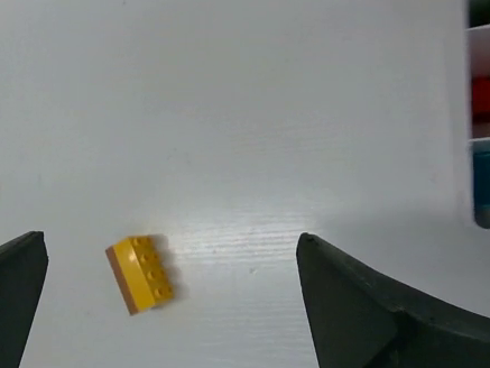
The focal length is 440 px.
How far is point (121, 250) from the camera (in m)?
0.390
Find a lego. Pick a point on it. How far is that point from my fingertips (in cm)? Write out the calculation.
Where the fingertips would meet: at (169, 244), depth ≈ 14.9 cm
Lego: at (140, 275), depth ≈ 37.9 cm
Forward = object depth - fingertip depth = 37.9 - 14.9 = 23.0 cm
Right of the fingertips ≈ -3.4 cm
Down from the fingertips ≈ 5.6 cm
Distance = sqrt(forward^2 + right^2 + down^2) = sqrt(23.0^2 + (-3.4)^2 + 5.6^2) = 23.9 cm
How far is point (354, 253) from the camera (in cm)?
33.1
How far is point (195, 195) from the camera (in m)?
0.396
